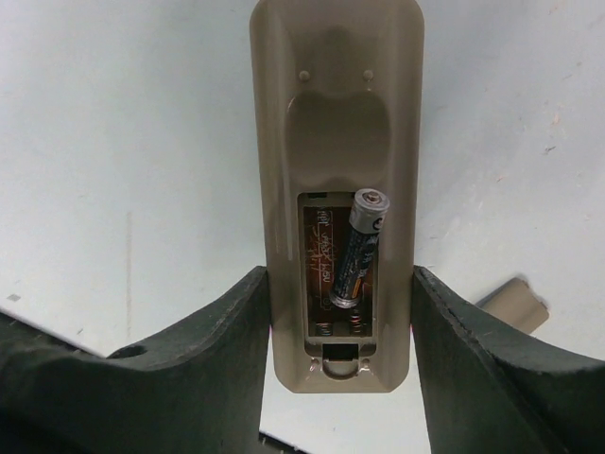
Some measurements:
Of the two, the spot at pixel (25, 86) and the spot at pixel (396, 368), which is closest to the camera? Answer in a sentence.
Answer: I'd say the spot at pixel (396, 368).
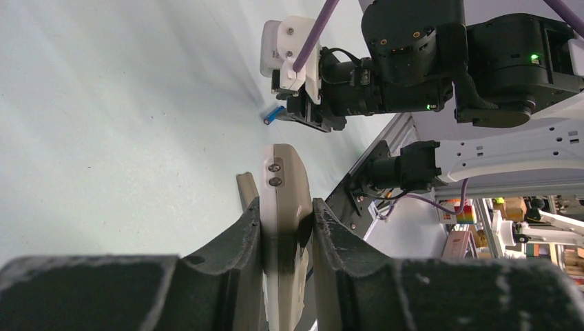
Of the two, the spot at pixel (344, 137) and the spot at pixel (341, 121), which is closest to the camera? Answer in a sentence.
Answer: I'd say the spot at pixel (341, 121).
